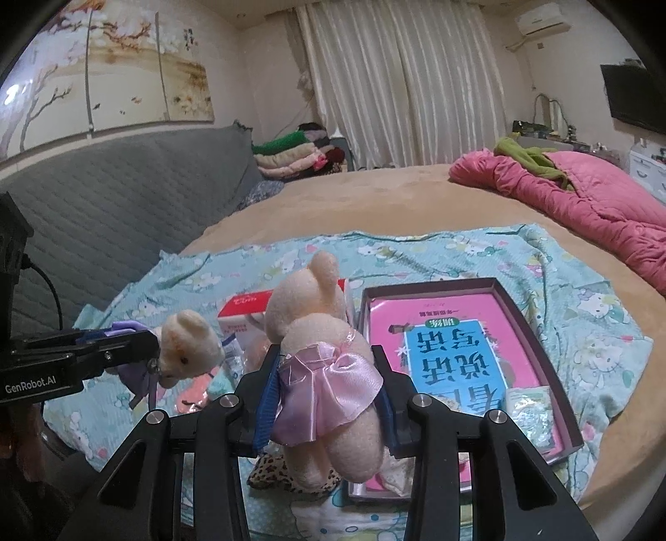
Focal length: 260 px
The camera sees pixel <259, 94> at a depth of 89.7 in.
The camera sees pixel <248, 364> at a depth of 10.1 in.
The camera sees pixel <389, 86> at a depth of 83.1 in.
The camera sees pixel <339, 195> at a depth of 44.1 in.
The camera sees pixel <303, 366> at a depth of 3.7 in.
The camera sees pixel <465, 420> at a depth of 2.7 in.
